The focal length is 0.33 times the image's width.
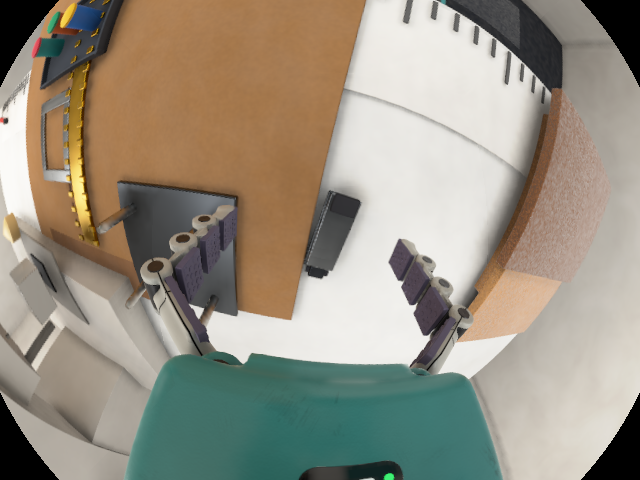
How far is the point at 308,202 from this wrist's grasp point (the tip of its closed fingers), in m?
0.058

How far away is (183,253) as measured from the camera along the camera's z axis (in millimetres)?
84

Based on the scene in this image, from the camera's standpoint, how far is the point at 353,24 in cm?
11.4

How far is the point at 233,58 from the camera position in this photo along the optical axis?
12.8cm

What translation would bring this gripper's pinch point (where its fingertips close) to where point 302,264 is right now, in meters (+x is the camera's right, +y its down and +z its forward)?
(-0.018, 0.030, 0.082)

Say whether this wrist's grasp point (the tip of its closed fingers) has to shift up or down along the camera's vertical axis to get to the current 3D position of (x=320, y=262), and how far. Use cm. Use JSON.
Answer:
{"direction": "down", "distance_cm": 2.6}

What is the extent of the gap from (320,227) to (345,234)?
0.025 metres

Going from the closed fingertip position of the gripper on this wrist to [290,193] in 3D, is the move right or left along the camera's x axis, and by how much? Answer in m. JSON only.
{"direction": "left", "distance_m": 0.026}

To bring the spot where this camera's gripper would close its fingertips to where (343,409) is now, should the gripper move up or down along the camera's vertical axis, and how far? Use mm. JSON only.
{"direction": "down", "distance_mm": 36}

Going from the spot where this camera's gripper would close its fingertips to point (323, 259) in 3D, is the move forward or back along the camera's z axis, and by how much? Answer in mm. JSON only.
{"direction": "forward", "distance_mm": 70}

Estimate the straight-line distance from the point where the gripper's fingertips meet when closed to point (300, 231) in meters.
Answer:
0.065

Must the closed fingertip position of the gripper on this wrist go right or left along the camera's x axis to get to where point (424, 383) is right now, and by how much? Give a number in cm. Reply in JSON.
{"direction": "right", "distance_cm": 2.7}

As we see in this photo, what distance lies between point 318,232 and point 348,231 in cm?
2.9

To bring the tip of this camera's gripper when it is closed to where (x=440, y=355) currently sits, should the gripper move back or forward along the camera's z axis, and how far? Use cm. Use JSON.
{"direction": "back", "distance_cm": 8.5}

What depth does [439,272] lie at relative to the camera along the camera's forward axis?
0.254m

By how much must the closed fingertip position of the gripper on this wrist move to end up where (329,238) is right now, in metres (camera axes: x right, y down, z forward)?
(0.011, 0.001, 0.058)

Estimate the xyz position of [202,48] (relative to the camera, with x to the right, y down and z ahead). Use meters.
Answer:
(-0.108, -0.176, 0.118)

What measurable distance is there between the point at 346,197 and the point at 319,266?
0.265 ft

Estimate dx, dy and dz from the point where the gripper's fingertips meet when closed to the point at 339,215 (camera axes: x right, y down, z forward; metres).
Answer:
(0.019, -0.020, 0.046)

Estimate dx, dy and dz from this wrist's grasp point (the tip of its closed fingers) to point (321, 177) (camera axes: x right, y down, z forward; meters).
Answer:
(0.003, -0.053, 0.036)
